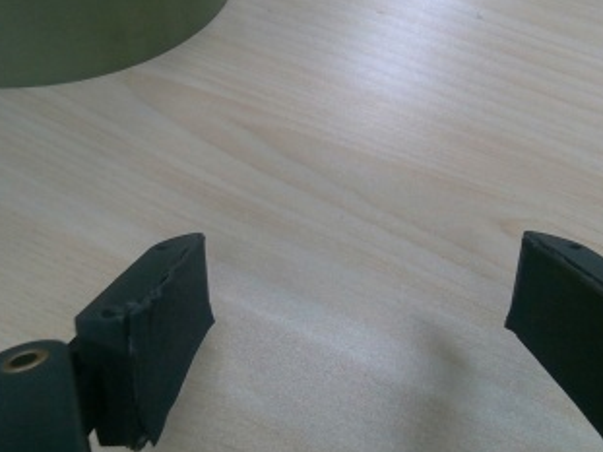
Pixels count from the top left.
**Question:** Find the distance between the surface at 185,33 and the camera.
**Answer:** about 17.4 cm

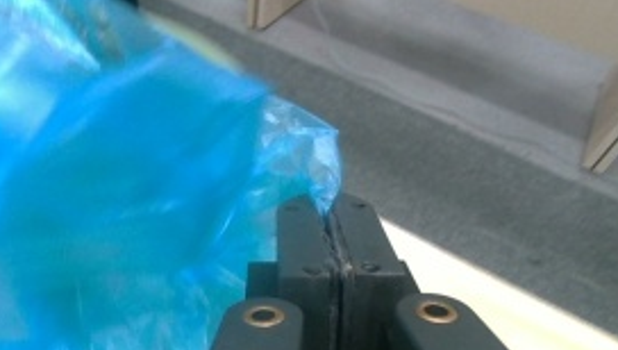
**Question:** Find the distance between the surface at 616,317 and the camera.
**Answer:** about 121.2 cm

